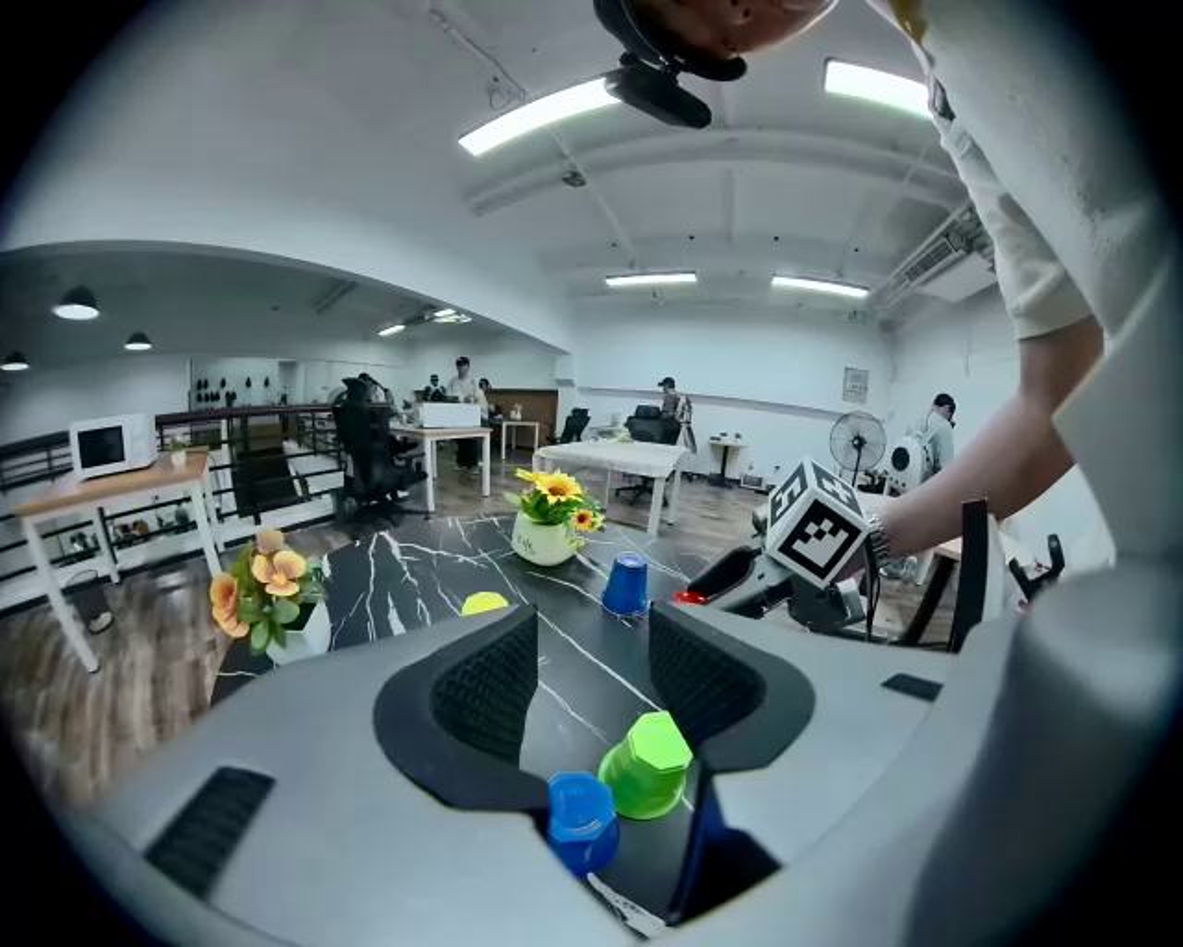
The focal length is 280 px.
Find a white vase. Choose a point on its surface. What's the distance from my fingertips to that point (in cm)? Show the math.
Where the fingertips would meet: pixel (609, 598), depth ≈ 11.0 cm
White vase: pixel (540, 544), depth ≈ 49.2 cm
Ahead = object depth − fingertip depth = 49.2 − 11.0 = 38.2 cm
Right of the fingertips ≈ -9.8 cm
Down from the fingertips ≈ 8.2 cm
Distance = √(ahead² + right² + down²) = √(38.2² + (-9.8)² + 8.2²) = 40.3 cm
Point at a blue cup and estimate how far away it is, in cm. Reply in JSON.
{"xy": [625, 596], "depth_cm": 38.6}
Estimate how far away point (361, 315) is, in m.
4.388
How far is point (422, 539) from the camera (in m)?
0.534
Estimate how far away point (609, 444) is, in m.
2.215
